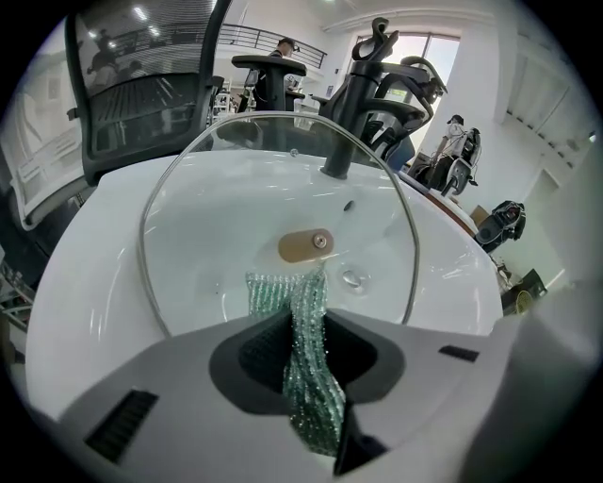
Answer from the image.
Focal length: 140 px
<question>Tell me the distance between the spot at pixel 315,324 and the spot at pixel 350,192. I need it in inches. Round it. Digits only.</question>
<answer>7</answer>
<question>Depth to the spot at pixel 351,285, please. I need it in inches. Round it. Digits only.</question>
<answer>9</answer>
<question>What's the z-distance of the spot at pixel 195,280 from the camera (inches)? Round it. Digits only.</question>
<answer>5</answer>
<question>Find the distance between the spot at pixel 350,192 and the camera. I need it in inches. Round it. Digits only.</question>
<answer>8</answer>
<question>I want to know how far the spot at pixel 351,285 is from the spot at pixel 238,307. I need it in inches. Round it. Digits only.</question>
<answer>7</answer>
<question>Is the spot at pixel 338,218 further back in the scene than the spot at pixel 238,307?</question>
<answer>Yes</answer>
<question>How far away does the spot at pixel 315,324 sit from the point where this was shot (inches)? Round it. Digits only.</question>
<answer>4</answer>
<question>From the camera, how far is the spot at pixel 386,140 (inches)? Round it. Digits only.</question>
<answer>27</answer>
